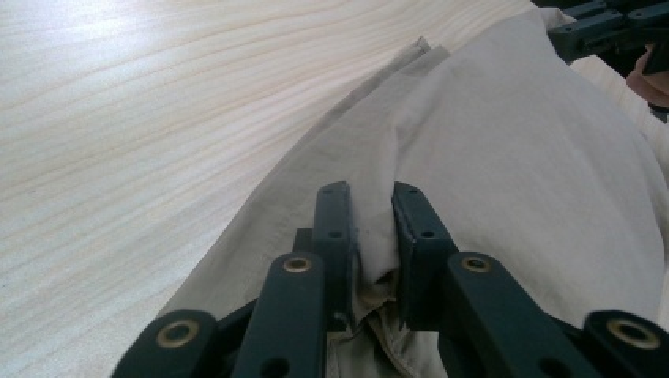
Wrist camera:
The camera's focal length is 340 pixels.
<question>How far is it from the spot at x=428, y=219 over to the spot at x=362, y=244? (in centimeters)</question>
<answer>1.9 centimeters</answer>
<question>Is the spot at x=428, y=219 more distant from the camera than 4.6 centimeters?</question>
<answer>yes</answer>
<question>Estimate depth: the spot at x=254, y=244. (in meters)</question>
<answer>0.124 meters</answer>
